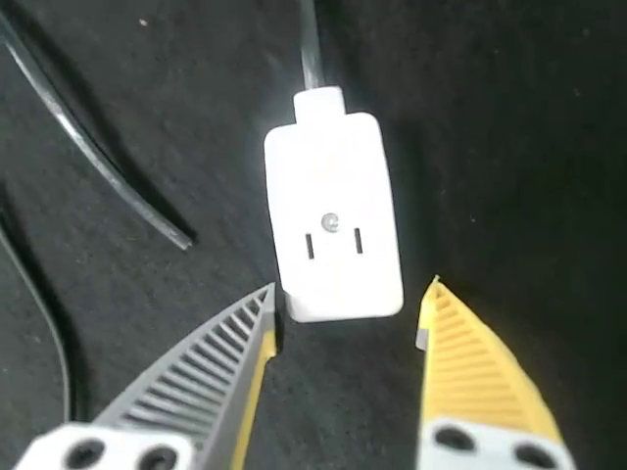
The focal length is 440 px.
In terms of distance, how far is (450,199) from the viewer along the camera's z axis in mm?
123

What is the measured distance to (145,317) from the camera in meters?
0.151

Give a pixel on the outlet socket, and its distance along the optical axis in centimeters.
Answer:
[333, 219], 10.6 centimeters

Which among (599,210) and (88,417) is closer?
(599,210)

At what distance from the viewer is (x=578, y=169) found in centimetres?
11.5

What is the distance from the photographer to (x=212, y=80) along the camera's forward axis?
0.436 feet

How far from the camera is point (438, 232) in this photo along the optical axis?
0.125 metres

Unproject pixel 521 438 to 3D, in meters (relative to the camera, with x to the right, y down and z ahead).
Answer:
(0.035, 0.034, 0.072)

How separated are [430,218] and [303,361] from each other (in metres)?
0.059

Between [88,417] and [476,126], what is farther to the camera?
[88,417]

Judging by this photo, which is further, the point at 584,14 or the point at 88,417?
the point at 88,417

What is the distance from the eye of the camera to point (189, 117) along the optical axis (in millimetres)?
136

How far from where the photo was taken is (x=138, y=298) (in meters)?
0.150

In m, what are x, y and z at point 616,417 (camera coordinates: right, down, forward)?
(0.086, 0.052, 0.122)

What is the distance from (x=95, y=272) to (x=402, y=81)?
4.57 inches

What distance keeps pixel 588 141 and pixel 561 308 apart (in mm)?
45

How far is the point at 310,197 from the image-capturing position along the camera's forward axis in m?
0.107
